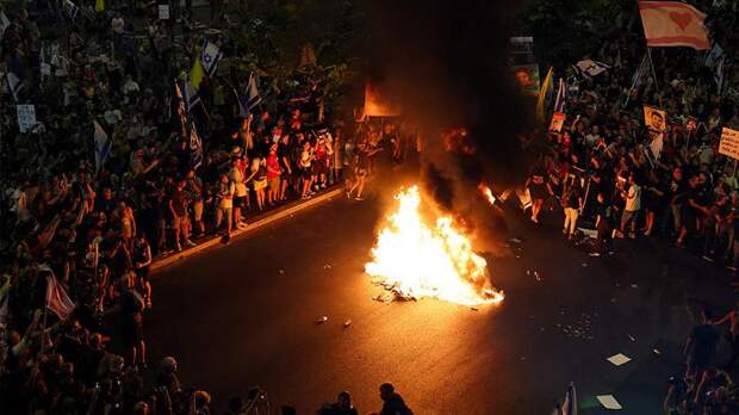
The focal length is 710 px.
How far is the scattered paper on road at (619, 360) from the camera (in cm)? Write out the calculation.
Edges: (606, 358), (631, 359)
Real span ≈ 38.0 cm
Apparent span = √((631 − 606)² + (359 − 358)²) = 25 px
Distance from the camera = focal length × real span / apparent span = 710 × 38.0 / 25 = 1079.2 cm
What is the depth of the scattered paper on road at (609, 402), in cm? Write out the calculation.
Edges: (596, 396), (622, 408)
Real span ≈ 39.1 cm
Apparent span = √((622 − 596)² + (408 − 396)²) = 29 px
Distance from the camera = focal length × real span / apparent span = 710 × 39.1 / 29 = 957.3 cm
